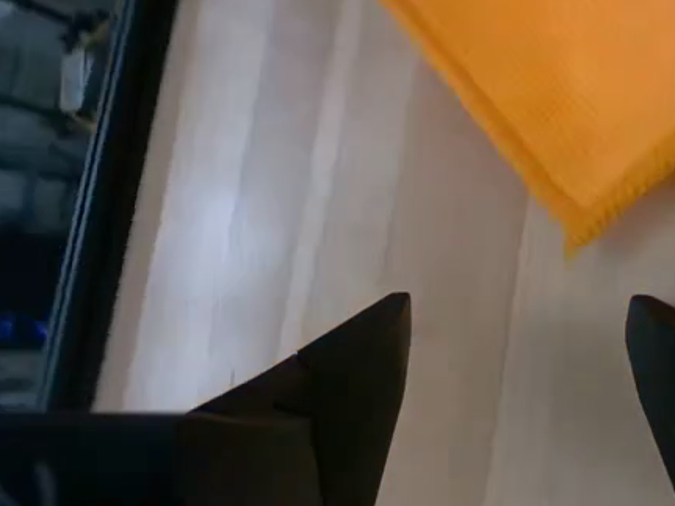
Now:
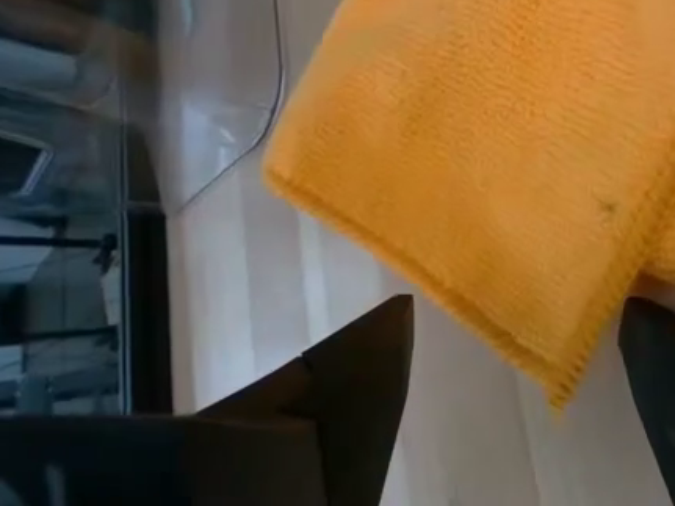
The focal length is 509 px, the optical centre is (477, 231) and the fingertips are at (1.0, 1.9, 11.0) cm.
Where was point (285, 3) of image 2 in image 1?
out of view
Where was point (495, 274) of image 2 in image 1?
[549, 116]
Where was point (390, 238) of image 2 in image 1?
[452, 47]
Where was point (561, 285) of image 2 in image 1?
[615, 139]
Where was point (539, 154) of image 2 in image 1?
[645, 3]
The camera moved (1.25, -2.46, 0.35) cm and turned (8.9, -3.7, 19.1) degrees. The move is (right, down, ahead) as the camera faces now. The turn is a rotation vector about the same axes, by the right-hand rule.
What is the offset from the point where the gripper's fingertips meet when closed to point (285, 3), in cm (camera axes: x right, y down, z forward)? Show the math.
Match in image 1: out of view, so can't triangulate
Depth by eye ≈ 22.3 cm
Right of the camera = (x - centre x) * depth / focal length = (285 - 477) * 22.3 / 509 = -8.4 cm
Down from the camera = (y - centre y) * depth / focal length = (3 - 231) * 22.3 / 509 = -10.0 cm
Offset = (right, down, depth) - fingertips = (-8.4, -10.0, 22.3) - (1.0, 1.9, 11.0) = (-9.4, -11.9, 11.3) cm
Would the fingertips close on that exact spot? no
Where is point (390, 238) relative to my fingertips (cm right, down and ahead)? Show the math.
Match in image 1: (452, 47)
Lens distortion: small
Corrected for the turn = (452, 47) rotated by (-8.9, 3.7, -19.1) degrees = (441, 143)
Disparity in y = 143 - 238 = -95 px
Pixels from centre = 143 - 231 = -88 px
Depth = (focal length * move down - pixels from centre * move ahead) / disparity = (509 * (-2.46) - (-88) * 0.35) / (-95) = (-1252.14 - (-30.8)) / (-95) = -1221.34 / (-95) = 12.9 cm
Right of the camera = (x - centre x) * depth / focal length = (390 - 477) * 12.9 / 509 = -2.2 cm
Down from the camera = (y - centre y) * depth / focal length = (238 - 231) * 12.9 / 509 = 0.2 cm
Offset = (right, down, depth) - fingertips = (-2.2, 0.2, 12.9) - (1.0, 1.9, 11.0) = (-3.2, -1.7, 1.9) cm
Would the fingertips close on that exact spot? no
